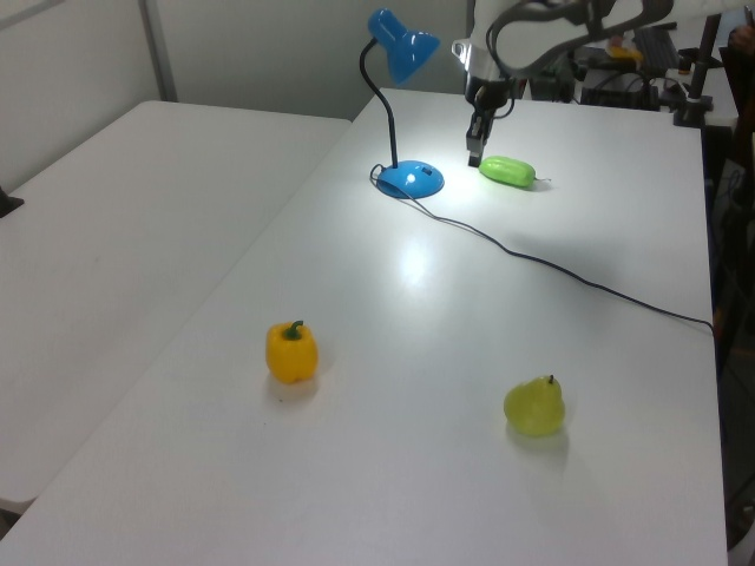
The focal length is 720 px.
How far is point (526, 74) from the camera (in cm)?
106.7
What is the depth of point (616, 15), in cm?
96.3
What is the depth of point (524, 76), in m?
1.070
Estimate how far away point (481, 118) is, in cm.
124.5
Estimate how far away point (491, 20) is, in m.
1.134
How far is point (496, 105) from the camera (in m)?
1.234
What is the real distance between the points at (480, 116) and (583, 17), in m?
0.291
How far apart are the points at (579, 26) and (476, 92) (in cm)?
26.0
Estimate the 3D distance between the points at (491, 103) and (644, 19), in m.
0.322
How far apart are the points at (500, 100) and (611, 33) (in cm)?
27.6
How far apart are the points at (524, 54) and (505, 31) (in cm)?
4.4
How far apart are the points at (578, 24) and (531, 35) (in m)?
0.067
